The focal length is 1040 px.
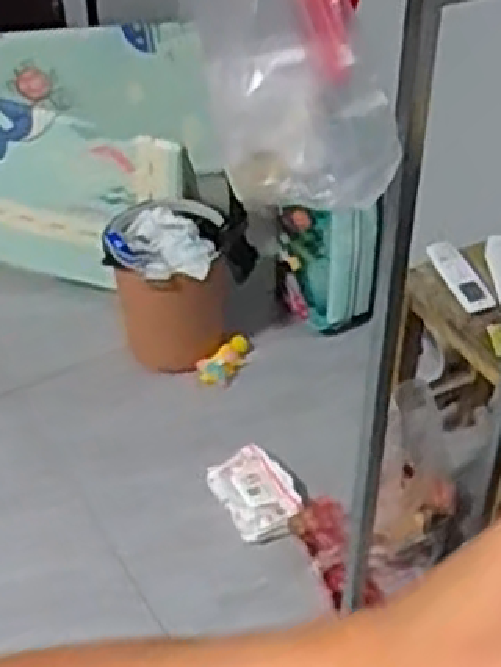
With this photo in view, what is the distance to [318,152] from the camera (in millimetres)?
963

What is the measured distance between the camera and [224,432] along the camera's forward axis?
2.12 meters

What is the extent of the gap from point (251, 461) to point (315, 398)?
0.22 metres

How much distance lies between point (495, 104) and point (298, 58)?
0.83m

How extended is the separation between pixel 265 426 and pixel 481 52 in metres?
0.88

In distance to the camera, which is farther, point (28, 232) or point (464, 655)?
point (28, 232)

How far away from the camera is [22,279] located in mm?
2484

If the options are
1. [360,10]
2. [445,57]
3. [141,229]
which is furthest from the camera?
[141,229]

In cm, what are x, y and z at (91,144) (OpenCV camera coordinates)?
(-33.9, -40.6, 227.0)

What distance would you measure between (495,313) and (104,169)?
0.99 m

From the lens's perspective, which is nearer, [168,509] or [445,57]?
[445,57]

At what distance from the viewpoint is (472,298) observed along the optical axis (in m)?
1.79

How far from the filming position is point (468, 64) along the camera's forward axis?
1.61 metres

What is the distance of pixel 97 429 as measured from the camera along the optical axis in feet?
7.19

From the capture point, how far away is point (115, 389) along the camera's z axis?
2.24m

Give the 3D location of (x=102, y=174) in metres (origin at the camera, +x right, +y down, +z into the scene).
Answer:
(-0.316, -0.342, 2.271)

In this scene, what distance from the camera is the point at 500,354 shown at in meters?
1.62

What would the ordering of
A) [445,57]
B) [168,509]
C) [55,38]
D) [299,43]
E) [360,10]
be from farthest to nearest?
[55,38] > [168,509] > [445,57] > [360,10] > [299,43]

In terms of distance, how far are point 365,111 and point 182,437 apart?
1.30 meters

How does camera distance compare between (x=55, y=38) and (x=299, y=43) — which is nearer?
(x=299, y=43)

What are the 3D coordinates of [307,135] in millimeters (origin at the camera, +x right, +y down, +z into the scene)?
(55, -190, 994)

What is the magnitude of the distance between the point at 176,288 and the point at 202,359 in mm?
186

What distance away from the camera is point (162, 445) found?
2.13m
